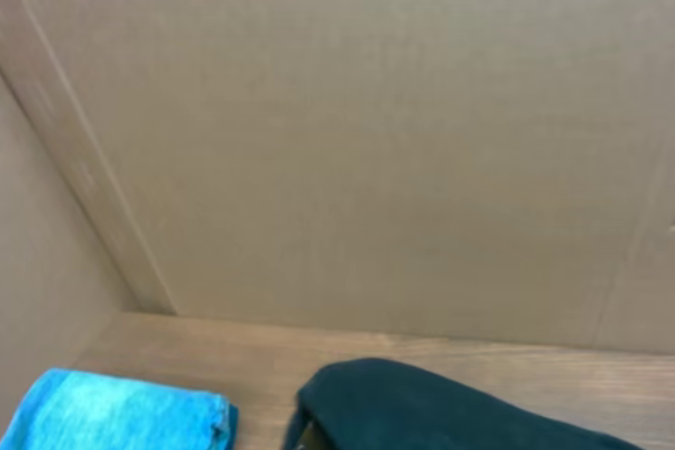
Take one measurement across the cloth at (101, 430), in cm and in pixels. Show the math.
True span ≈ 24.5 cm
Endpoints: (7, 430), (233, 430)
Span in the image = 233 - 7 = 226 px
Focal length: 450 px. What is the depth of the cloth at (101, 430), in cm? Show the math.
Distance = focal length · true span / span in the image = 450 · 24.5 / 226 = 48.8 cm
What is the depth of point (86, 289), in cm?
72.8
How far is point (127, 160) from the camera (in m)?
0.58
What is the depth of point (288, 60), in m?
0.46
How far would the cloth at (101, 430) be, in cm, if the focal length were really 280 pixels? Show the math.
Distance = focal length · true span / span in the image = 280 · 24.5 / 226 = 30.4 cm
